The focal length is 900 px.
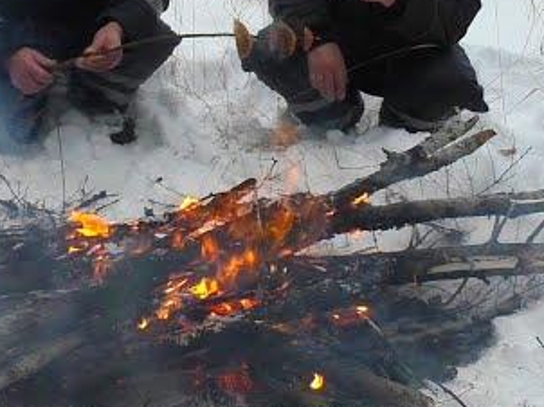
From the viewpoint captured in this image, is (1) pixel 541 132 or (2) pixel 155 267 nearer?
(2) pixel 155 267

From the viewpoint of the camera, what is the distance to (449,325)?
3.03 metres

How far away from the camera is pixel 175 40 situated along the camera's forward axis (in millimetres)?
4117

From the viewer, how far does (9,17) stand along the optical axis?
4.22 metres

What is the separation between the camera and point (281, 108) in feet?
15.3

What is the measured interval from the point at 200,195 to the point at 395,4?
1.23 meters

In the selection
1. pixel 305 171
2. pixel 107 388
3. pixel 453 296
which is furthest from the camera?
pixel 305 171

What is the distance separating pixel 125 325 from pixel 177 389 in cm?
25

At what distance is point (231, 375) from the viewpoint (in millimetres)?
2765

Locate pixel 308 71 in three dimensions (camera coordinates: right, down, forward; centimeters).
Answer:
(17, -63, 425)

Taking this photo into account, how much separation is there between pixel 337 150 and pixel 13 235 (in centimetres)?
175

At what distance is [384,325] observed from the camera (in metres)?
3.01

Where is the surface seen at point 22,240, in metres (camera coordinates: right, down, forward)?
(-0.84, 0.12, 3.01)

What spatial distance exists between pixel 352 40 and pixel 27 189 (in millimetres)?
1700

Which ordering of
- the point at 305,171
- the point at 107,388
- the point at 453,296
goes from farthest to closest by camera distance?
the point at 305,171 → the point at 453,296 → the point at 107,388

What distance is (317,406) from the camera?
268cm

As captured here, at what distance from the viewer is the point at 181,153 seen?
13.8 ft

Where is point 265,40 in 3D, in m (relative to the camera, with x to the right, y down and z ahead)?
(-0.03, -0.75, 4.13)

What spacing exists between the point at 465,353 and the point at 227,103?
2146mm

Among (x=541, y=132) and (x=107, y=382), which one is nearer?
(x=107, y=382)

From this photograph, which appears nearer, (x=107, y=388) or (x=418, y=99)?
(x=107, y=388)

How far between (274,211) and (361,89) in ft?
5.27

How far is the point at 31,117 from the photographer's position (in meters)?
4.16
